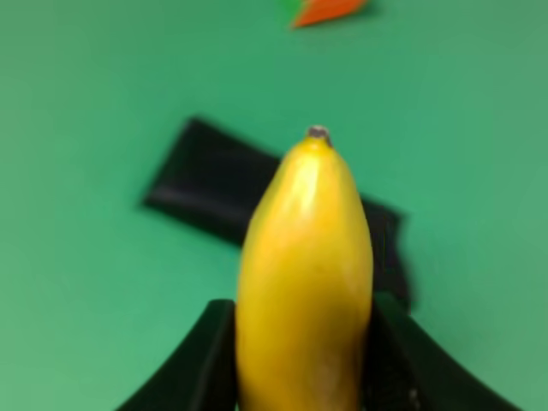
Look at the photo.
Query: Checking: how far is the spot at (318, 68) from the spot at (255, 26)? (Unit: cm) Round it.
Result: About 5 cm apart.
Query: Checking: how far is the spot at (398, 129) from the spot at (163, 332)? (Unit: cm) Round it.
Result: About 22 cm apart.
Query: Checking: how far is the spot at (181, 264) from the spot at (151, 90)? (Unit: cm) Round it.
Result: About 11 cm apart.
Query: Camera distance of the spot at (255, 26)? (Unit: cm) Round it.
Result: Roughly 37 cm from the viewpoint.
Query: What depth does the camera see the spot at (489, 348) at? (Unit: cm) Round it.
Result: It's roughly 37 cm from the lens.
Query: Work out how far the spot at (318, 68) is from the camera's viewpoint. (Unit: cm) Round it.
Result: Somewhere near 38 cm.
